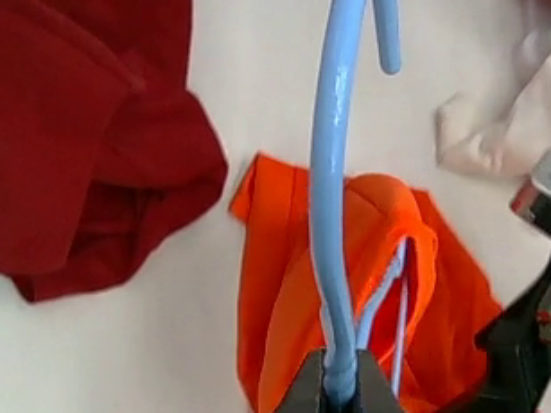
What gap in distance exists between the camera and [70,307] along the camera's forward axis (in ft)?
1.848

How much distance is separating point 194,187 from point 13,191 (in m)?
0.199

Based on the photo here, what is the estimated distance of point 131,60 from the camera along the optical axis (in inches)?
20.88

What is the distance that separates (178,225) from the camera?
0.572m

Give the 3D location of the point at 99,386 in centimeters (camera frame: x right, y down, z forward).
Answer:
(-13.3, 13.8, 53.9)

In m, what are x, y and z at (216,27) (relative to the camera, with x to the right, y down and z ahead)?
(-0.054, -0.166, 0.687)

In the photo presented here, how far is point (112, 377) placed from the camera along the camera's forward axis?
54.2 cm

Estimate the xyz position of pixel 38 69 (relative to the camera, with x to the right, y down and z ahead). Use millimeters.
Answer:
(-116, -67, 369)

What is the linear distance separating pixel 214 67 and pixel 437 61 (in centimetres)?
21.2

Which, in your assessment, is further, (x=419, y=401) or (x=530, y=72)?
(x=530, y=72)

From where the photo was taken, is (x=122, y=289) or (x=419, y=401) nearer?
(x=419, y=401)

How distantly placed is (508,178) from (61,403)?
42.4cm

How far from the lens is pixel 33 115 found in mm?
386

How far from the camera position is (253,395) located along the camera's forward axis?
20.84 inches

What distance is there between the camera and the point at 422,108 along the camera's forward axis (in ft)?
2.164

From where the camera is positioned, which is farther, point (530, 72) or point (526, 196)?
point (530, 72)

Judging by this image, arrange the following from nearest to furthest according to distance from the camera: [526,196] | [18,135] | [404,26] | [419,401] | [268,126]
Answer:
[526,196] < [18,135] < [419,401] < [268,126] < [404,26]

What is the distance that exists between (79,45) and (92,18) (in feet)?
0.531

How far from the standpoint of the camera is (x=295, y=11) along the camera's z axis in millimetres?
700

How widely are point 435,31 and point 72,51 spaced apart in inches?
16.56

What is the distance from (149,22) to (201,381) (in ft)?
0.924

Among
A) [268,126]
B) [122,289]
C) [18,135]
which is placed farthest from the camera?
[268,126]

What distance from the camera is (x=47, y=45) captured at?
1.195 feet
